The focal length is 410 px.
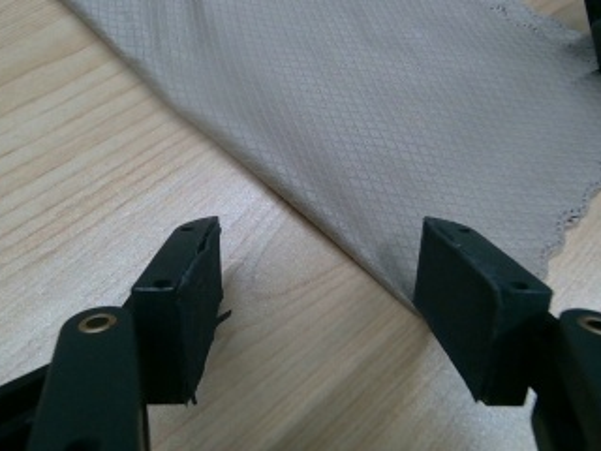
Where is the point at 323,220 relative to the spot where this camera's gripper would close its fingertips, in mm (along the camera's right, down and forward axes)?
(3, -9, 5)

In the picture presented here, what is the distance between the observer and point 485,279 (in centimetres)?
6.9

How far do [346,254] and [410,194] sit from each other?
28 millimetres

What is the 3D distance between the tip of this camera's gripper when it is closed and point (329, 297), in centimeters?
1.3

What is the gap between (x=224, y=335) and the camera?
0.339ft

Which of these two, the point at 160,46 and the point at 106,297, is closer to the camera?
the point at 106,297

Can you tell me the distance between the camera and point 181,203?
0.12 m

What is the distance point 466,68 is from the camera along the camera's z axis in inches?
5.77

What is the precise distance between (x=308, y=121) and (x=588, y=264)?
91 millimetres

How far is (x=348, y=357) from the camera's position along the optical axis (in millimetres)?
103

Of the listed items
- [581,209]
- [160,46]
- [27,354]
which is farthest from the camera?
[160,46]

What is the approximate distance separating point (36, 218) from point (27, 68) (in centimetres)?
6.2

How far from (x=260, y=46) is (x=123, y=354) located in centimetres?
12.2

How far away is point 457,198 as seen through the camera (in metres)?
0.12

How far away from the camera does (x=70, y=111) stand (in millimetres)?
131

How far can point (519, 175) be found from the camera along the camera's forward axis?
12.8 centimetres

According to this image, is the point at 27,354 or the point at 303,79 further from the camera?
the point at 303,79

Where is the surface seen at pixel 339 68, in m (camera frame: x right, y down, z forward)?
(0.013, -0.055, 0.144)

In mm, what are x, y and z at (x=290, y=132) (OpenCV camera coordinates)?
(-4, -30, 131)

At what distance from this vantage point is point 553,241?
0.392 feet

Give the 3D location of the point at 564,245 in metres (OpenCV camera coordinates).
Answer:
(0.075, 0.006, 0.119)

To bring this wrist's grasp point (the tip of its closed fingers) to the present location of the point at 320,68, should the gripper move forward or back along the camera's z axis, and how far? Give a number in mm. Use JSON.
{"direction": "forward", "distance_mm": 30}

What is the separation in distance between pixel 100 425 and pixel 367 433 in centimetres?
6.7

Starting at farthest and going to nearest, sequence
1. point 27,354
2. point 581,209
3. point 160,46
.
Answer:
point 160,46, point 581,209, point 27,354

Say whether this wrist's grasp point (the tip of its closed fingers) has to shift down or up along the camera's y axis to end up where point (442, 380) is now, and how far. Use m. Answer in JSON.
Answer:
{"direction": "down", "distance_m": 0.031}

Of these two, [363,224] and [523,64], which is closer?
[363,224]
